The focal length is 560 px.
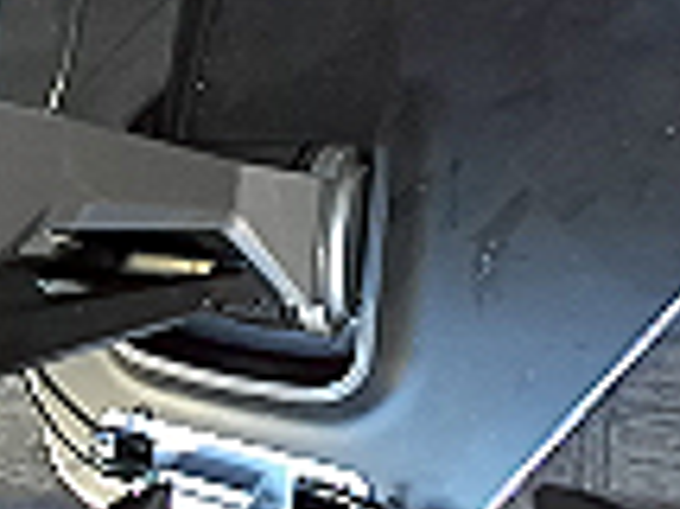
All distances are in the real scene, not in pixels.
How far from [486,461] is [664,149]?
22.9 centimetres

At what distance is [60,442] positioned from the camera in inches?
18.37

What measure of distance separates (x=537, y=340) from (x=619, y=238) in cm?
8.2

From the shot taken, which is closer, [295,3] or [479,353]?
[479,353]

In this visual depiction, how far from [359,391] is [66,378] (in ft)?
0.870

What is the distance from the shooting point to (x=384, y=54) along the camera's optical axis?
45.3 cm

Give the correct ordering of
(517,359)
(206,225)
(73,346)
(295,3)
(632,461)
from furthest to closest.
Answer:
(632,461)
(295,3)
(517,359)
(206,225)
(73,346)

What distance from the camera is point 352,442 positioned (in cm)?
40.6

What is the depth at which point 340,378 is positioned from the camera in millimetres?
395

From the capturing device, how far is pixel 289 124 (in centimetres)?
46.4

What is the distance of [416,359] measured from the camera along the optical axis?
399 mm

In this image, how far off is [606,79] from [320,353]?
0.277m

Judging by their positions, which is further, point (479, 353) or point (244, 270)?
point (479, 353)

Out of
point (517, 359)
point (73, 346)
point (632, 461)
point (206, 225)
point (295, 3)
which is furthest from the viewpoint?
point (632, 461)

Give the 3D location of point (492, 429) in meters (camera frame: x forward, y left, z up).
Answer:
(0.388, -0.099, -0.115)

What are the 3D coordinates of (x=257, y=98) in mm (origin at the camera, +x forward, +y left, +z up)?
(473, 72, 135)

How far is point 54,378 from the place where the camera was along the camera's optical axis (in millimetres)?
474

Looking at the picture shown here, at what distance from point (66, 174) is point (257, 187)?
123mm

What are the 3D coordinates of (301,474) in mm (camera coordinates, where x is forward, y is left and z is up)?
(414, 29, -162)

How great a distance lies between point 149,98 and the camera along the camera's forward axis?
0.469 metres

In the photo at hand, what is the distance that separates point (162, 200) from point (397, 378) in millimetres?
253

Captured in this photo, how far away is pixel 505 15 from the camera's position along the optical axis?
1.334 feet
